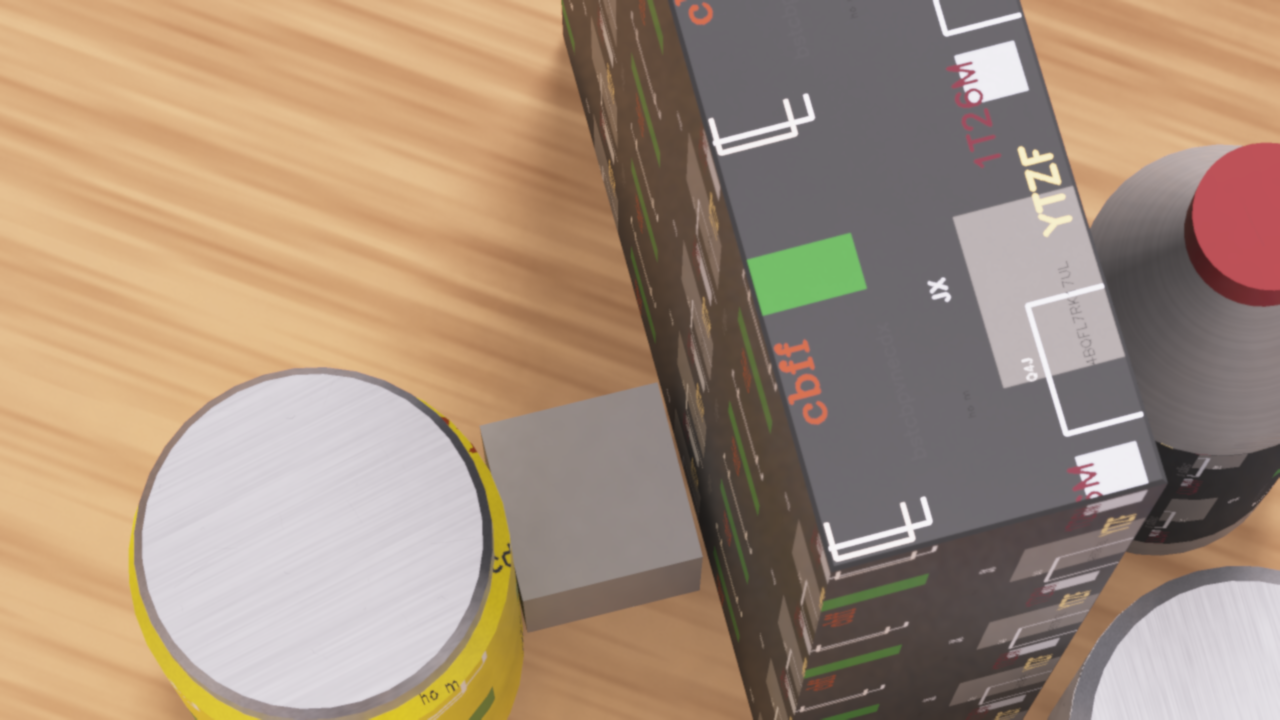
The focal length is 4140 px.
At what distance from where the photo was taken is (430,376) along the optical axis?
0.992m

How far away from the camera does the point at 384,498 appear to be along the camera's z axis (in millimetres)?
846

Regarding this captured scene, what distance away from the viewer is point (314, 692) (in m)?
0.836

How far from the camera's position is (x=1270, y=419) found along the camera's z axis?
2.799 feet

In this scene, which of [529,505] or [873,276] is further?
[529,505]

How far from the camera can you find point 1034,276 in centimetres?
70.7

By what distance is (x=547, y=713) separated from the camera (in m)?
0.973

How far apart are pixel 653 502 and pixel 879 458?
0.246 m

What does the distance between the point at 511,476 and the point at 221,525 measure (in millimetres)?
114

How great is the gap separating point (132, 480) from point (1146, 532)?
0.788ft

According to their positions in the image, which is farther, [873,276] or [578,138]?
[578,138]

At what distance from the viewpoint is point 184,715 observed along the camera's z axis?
3.191ft

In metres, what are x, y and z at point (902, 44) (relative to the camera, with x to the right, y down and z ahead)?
(0.045, -0.055, 0.717)

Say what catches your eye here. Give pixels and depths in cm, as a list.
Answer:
- cube (594, 507): 94.2 cm

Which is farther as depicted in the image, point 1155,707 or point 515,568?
point 515,568

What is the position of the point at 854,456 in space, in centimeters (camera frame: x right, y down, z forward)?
(3.6, 1.6, 70.0)

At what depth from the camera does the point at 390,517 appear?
0.845 meters
